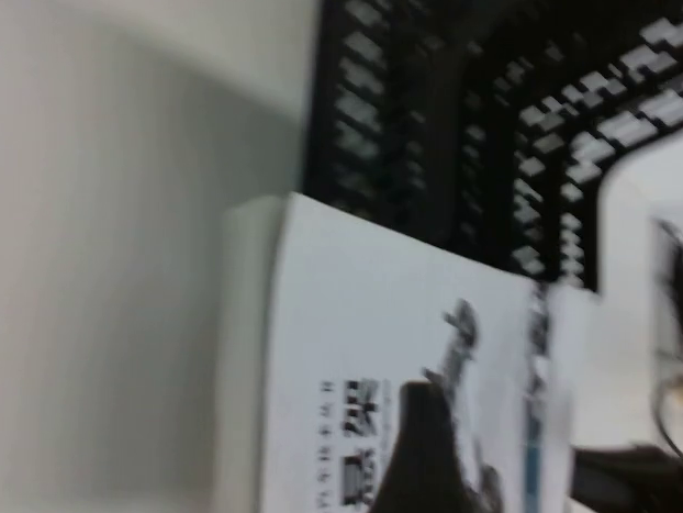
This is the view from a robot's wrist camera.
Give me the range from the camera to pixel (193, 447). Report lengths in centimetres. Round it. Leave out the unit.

34

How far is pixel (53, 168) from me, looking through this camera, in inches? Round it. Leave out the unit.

12

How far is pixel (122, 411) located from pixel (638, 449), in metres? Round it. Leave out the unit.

0.33

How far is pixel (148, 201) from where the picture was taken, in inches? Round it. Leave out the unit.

13

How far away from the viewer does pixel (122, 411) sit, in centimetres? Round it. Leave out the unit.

31

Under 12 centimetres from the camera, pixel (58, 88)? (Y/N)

N

